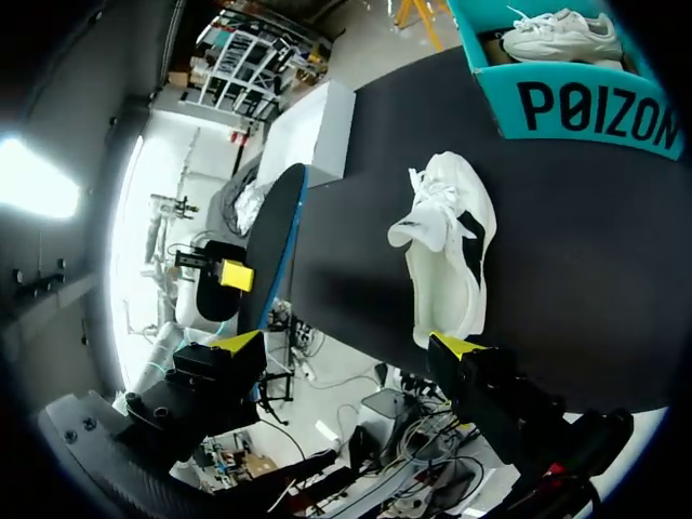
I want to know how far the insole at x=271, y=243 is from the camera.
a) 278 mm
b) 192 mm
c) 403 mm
b

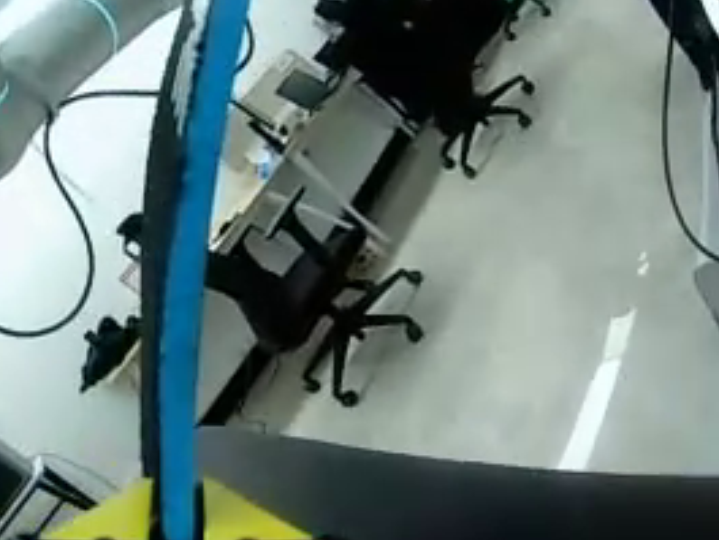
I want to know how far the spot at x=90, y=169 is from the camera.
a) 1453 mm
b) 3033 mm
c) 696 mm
b

